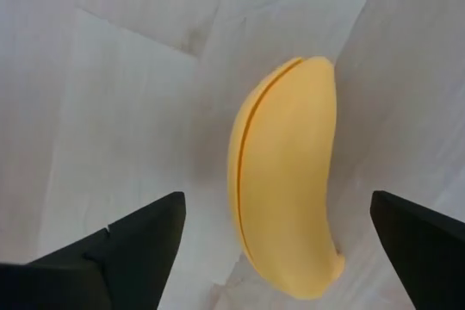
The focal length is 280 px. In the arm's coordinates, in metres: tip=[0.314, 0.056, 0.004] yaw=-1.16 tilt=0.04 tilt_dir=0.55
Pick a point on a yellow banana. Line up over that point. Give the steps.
Yellow banana: at (284, 172)
Spot straight below the gripper: (281, 206)
Error right in the picture ≈ -0.001 m
Error up in the picture ≈ 0.020 m
Picture right, in the arm's axes = (cos(yaw), sin(yaw)) = (cos(-1.16), sin(-1.16)) = (0.399, -0.917)
Picture up, in the arm's axes = (-sin(yaw), cos(yaw)) = (0.917, 0.399)
Move = error right × picture right + error up × picture up = -0.001 × (0.399, -0.917) + 0.020 × (0.917, 0.399) = (0.018, 0.009) m
New position = tip + move = (0.314, 0.056) + (0.018, 0.009) = (0.332, 0.065) m
Distance to move = √(0.018² + 0.009²) = 0.02012 m
Lined up already (within 0.02 m)? 0.02012 ≥ 0.02, so no
